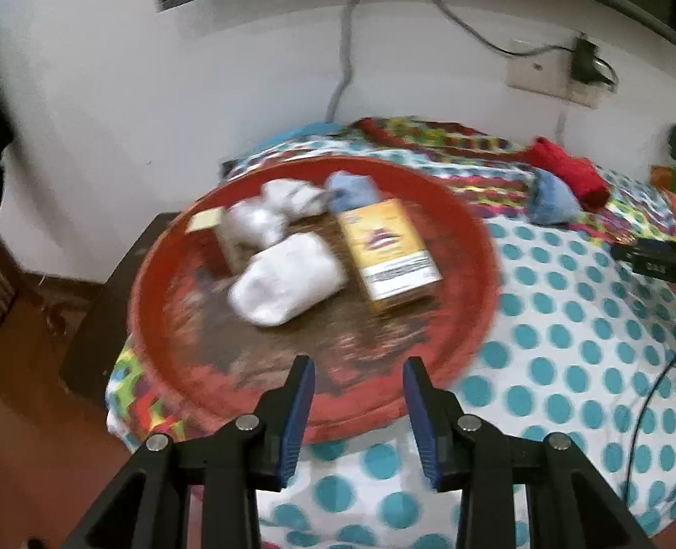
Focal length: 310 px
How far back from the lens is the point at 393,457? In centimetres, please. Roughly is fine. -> About 16 cm.
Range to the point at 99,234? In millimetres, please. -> About 843 mm.
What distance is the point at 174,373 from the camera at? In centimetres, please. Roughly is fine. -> About 21 cm.
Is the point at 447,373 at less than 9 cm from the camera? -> No.
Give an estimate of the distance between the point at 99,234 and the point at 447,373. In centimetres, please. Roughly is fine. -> About 115 cm.
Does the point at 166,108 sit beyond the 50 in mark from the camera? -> No.
